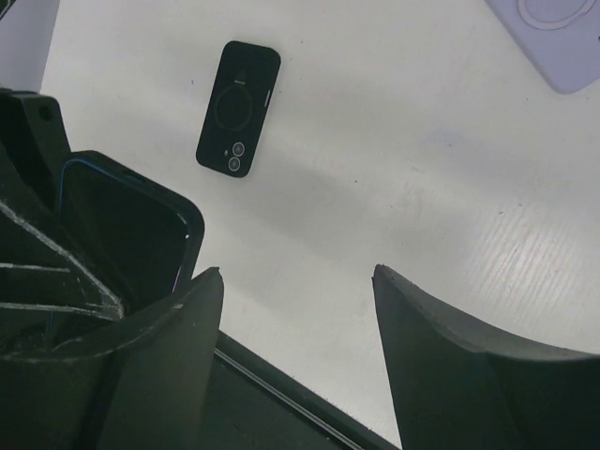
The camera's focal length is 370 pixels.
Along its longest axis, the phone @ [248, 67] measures 148 mm.
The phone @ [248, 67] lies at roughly 413 mm from the camera.
